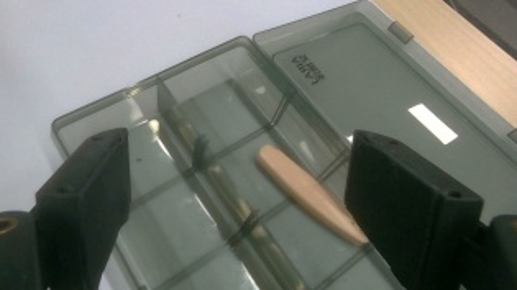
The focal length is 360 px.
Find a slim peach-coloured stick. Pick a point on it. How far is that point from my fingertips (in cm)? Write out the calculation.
Where the fingertips would meet: pixel (234, 148), depth ≈ 11.2 cm
Slim peach-coloured stick: pixel (315, 200), depth ≈ 21.2 cm
Ahead = object depth - fingertip depth = 21.2 - 11.2 = 10.0 cm
Right of the fingertips ≈ 5.6 cm
Down from the fingertips ≈ 3.7 cm
Total distance = √(ahead² + right² + down²) = √(10.0² + 5.6² + 3.7²) = 12.0 cm
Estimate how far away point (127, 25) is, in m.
0.277
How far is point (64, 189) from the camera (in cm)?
6.9
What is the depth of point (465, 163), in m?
0.239
